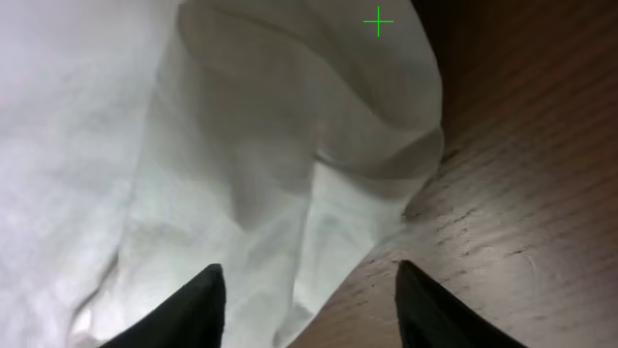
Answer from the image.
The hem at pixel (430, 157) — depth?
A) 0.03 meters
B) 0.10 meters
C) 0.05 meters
B
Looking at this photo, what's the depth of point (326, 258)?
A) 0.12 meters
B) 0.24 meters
A
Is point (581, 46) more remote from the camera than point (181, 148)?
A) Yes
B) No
B
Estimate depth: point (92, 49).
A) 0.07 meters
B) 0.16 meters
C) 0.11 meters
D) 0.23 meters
C
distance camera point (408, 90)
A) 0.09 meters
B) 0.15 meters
A
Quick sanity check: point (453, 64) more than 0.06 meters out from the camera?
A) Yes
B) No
A
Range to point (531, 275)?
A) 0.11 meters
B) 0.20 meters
A
